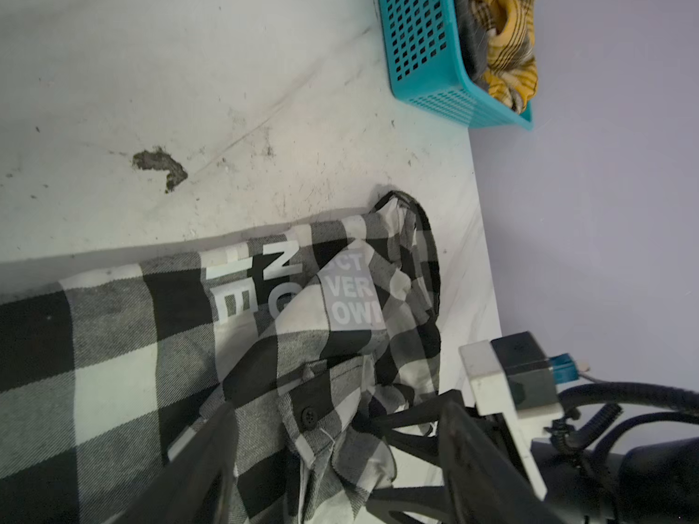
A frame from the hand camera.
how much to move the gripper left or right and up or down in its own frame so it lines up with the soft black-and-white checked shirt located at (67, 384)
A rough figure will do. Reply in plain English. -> Move the gripper 0.13 m left and 0.03 m down.
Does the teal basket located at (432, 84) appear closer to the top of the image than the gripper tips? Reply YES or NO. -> YES.
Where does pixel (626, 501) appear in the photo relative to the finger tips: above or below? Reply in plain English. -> Pixel (626, 501) appears below the finger tips in the photo.
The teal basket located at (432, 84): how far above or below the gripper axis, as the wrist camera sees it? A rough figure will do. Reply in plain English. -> Target offset 0.08 m up.
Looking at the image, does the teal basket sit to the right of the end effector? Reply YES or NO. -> YES
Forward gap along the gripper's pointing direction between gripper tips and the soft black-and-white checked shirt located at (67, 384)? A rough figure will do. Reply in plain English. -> The soft black-and-white checked shirt is 0.04 m ahead.
